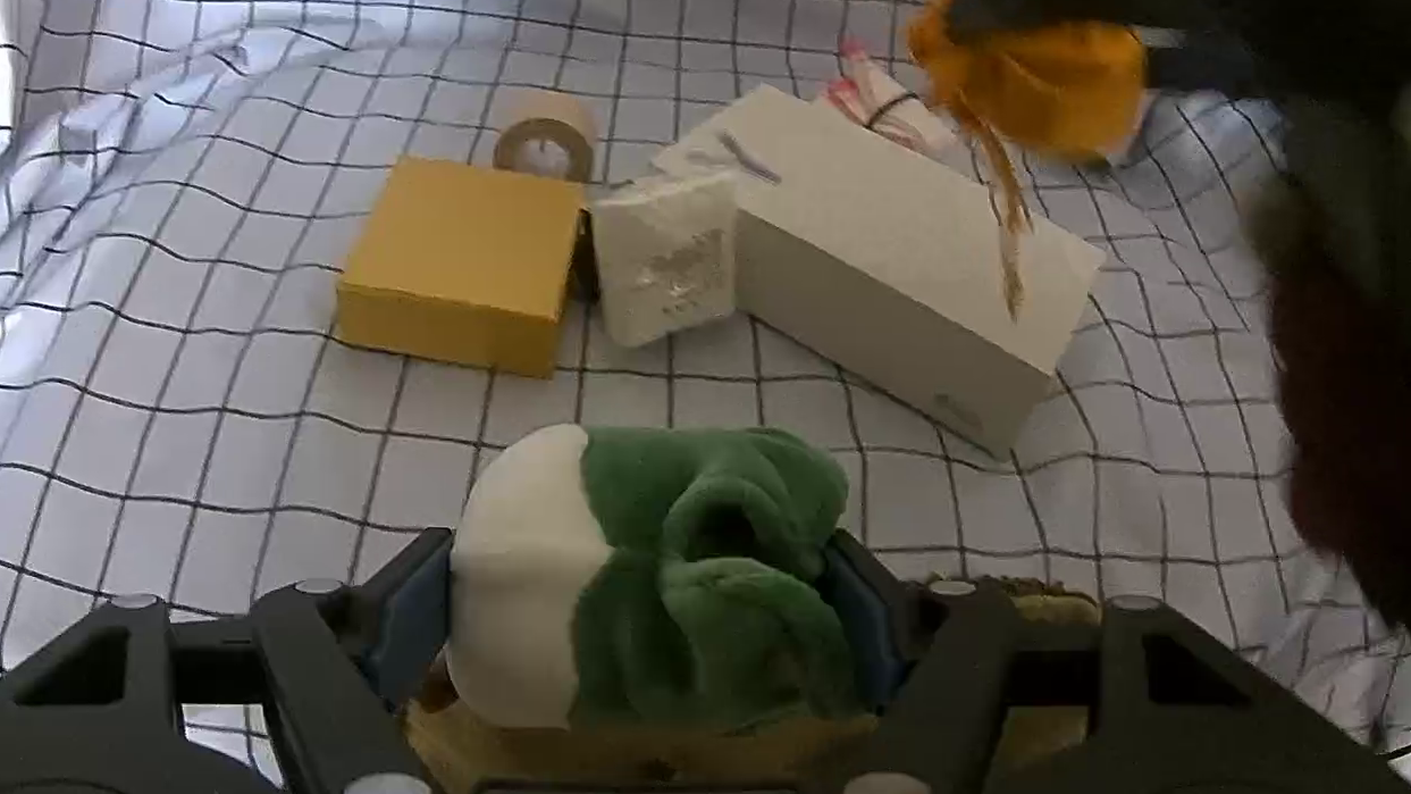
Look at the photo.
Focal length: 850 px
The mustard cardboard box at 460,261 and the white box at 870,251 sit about 15.3 cm from each other.
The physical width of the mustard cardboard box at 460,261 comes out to 8.2 cm.
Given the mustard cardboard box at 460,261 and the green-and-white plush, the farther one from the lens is the mustard cardboard box.
